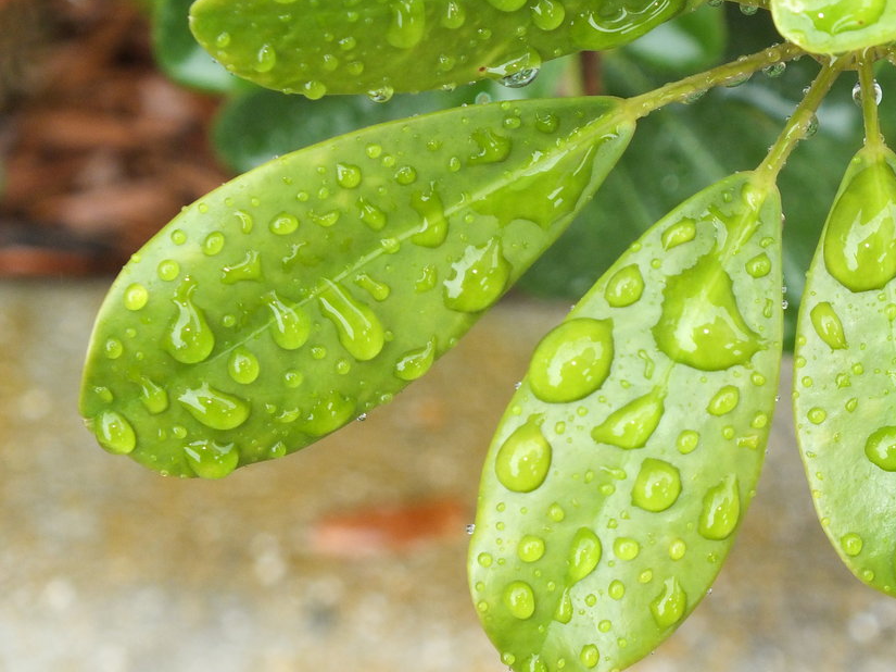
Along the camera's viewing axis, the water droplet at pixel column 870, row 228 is 12 centimetres out.
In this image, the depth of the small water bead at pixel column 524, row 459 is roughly 12 centimetres.
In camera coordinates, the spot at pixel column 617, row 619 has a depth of 12 centimetres.
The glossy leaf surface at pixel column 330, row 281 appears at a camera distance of 12 centimetres.
